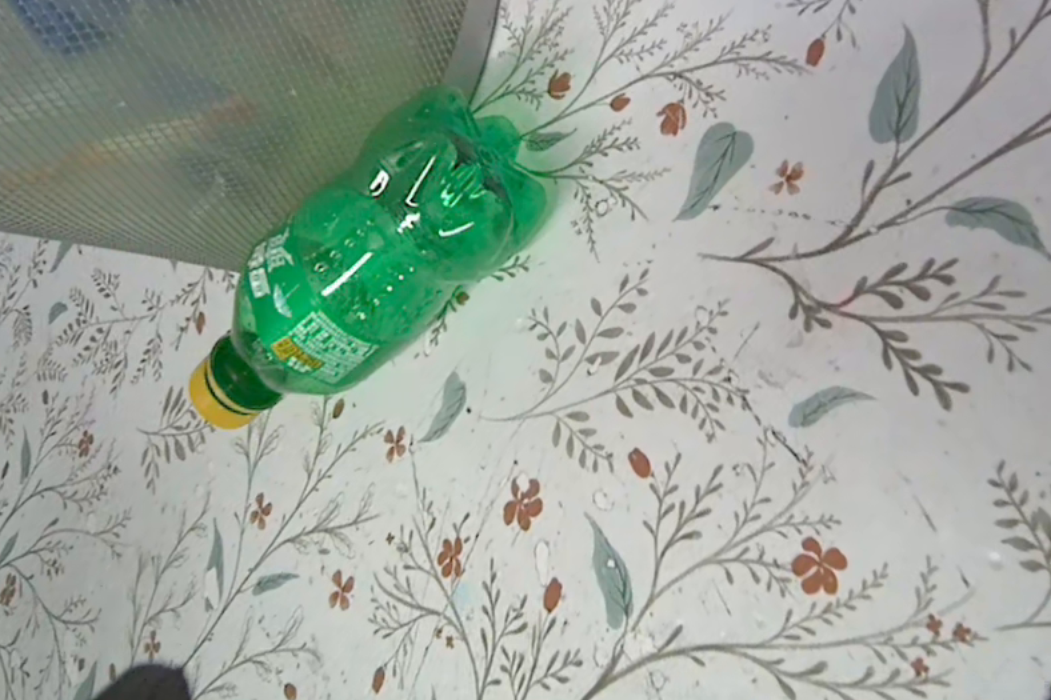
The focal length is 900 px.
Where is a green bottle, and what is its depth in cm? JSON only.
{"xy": [379, 251], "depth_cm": 29.4}
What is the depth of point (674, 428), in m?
0.274
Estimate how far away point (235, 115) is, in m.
0.308
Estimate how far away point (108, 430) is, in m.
0.472
